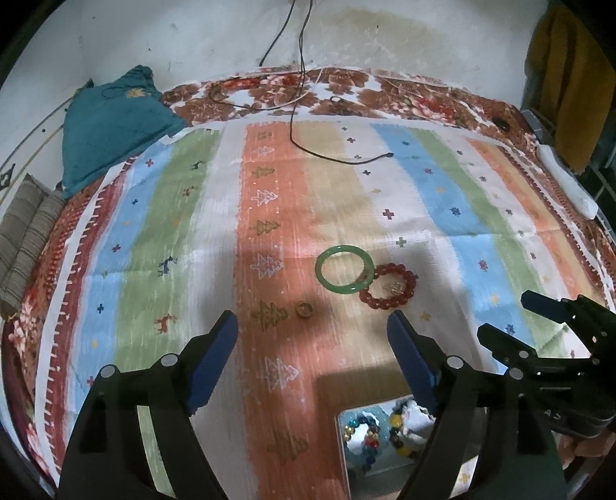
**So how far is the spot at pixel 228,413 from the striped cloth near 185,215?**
Approximately 0.291 m.

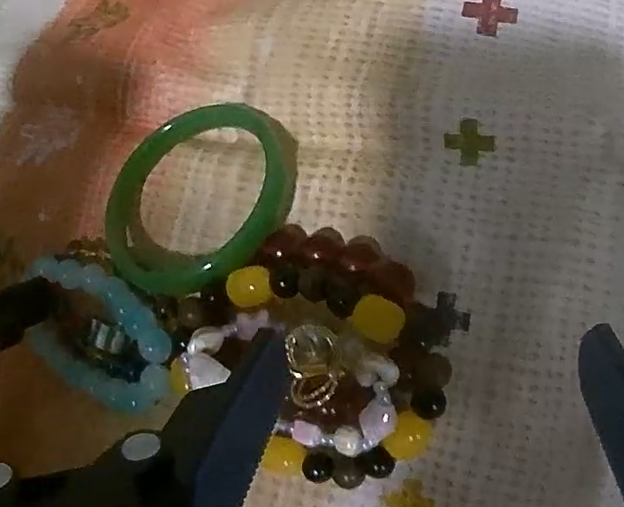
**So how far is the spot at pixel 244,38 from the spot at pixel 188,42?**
Approximately 0.028 m.

